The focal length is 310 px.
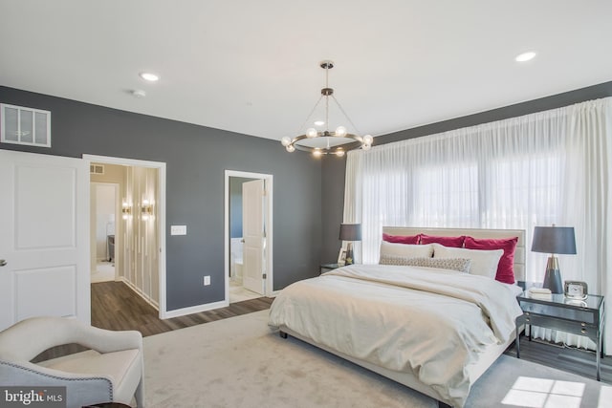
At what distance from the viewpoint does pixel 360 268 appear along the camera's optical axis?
375 cm

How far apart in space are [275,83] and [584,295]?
3650mm

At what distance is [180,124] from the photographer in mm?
4543

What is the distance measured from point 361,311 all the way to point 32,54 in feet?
11.6

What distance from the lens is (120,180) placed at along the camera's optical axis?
703cm

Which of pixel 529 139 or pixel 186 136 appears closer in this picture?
pixel 529 139

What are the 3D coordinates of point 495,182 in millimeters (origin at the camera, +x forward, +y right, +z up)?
(3969, 2398, 278)

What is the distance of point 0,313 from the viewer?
3115mm

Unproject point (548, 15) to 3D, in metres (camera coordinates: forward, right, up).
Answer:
(2.16, 1.67, 1.30)

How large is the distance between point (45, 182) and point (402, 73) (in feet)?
12.9

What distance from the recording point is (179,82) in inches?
127

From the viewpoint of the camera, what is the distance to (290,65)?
2.86 metres

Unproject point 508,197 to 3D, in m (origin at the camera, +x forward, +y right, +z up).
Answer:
(3.86, 2.48, 0.08)

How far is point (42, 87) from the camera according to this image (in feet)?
10.9

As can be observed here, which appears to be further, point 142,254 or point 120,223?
point 120,223

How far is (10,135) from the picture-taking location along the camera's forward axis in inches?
130

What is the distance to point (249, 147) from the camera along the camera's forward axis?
528cm

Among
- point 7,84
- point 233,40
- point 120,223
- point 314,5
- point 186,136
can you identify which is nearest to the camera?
point 314,5

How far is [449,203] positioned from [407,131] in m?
1.35

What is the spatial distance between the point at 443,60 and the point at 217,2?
1940 millimetres

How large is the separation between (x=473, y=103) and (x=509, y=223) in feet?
5.01

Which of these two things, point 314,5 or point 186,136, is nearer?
point 314,5

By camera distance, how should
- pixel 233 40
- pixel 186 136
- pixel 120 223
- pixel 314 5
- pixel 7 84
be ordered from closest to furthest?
pixel 314 5 < pixel 233 40 < pixel 7 84 < pixel 186 136 < pixel 120 223
